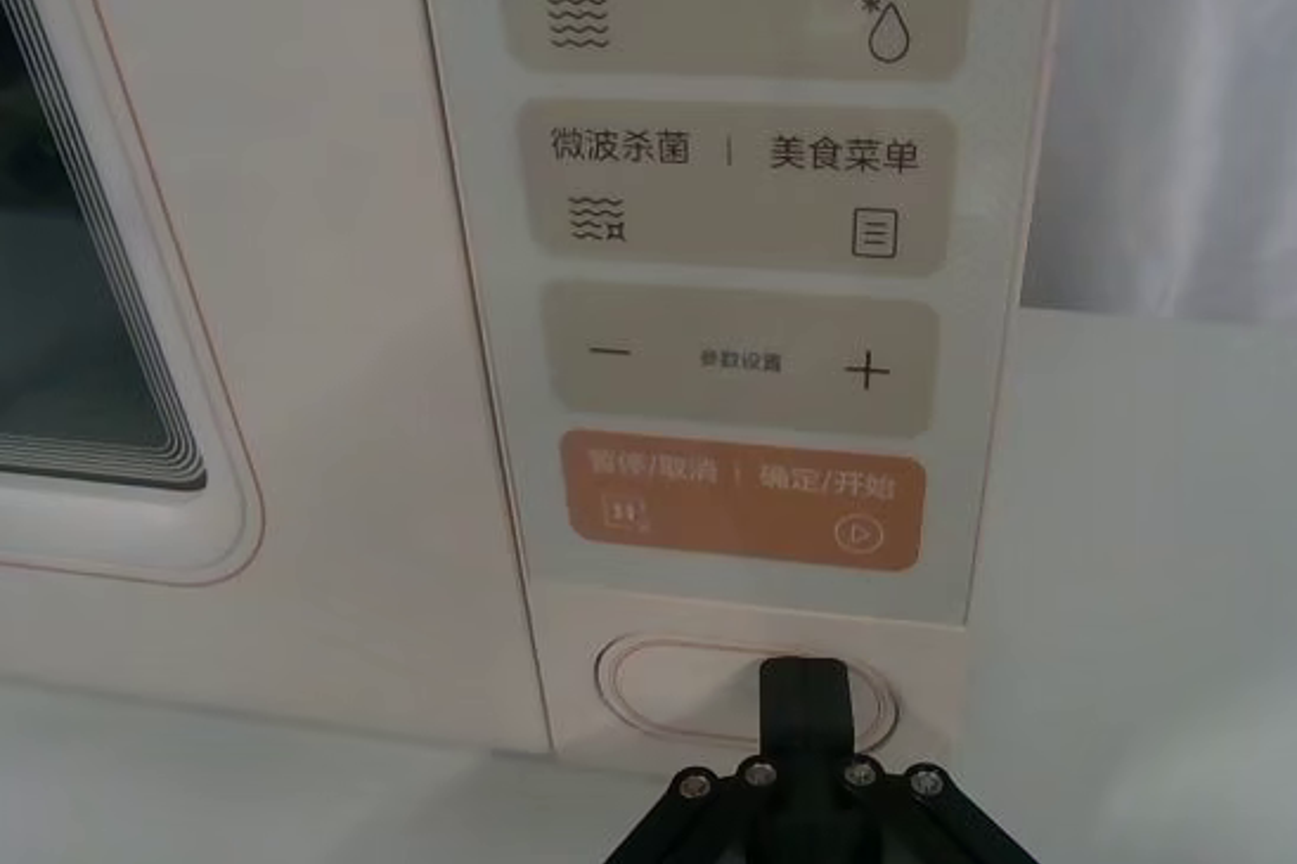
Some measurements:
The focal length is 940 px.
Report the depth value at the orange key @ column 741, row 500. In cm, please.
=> It's about 15.1 cm away.
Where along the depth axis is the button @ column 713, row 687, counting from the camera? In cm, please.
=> Estimated at 17.5 cm.
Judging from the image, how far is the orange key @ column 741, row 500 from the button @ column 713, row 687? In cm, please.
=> I'd say 4.6 cm.
